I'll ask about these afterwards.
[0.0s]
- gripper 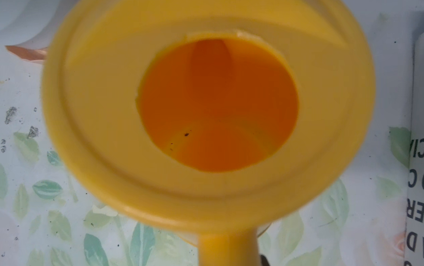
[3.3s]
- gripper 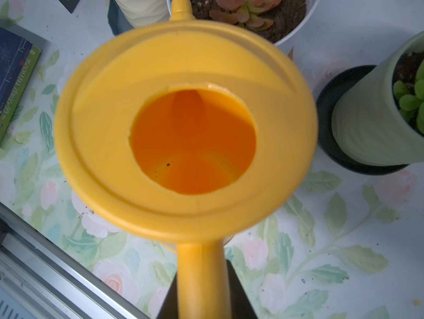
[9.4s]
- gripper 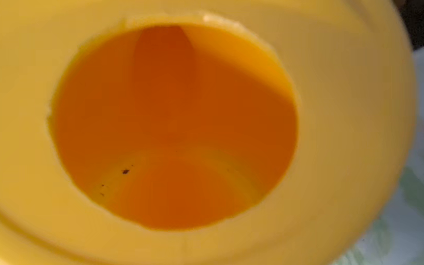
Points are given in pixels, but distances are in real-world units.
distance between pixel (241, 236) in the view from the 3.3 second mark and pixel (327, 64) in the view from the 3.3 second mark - 25.5 cm
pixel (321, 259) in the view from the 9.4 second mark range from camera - 5.2 cm
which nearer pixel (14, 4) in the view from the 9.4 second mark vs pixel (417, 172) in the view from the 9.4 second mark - Pixel (14, 4) in the view from the 9.4 second mark
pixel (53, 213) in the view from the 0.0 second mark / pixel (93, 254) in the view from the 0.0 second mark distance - 6.2 cm
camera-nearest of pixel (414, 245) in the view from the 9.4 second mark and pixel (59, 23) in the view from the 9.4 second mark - Pixel (59, 23) in the view from the 9.4 second mark
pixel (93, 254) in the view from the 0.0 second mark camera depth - 24.9 cm
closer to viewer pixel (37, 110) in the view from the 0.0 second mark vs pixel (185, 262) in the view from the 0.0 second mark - Pixel (185, 262) in the view from the 0.0 second mark
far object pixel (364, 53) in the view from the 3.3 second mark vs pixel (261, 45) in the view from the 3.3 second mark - Pixel (364, 53) in the view from the 3.3 second mark
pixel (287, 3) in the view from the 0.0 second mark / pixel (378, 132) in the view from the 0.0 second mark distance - 19.4 cm
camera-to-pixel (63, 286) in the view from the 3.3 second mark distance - 25.4 cm
